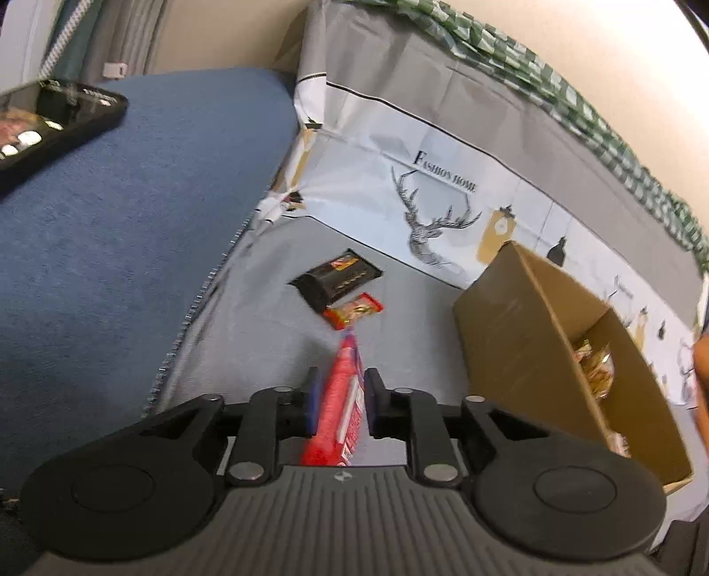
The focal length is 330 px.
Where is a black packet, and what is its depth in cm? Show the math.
Position in the image: (337, 279)
Edge pixels: (324, 262), (347, 295)
Size in pixels = √((347 − 324)² + (295 − 262)²) = 40 px
True size ≈ 4.8 cm
Depth = focal length × true size / size in pixels = 330 × 4.8 / 40 = 39.6 cm
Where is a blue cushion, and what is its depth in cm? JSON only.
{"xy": [133, 222], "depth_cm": 12.3}
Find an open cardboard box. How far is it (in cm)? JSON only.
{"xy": [532, 332], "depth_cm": 28.9}
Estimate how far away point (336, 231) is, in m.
0.469
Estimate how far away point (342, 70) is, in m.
0.476
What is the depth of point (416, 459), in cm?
6.4
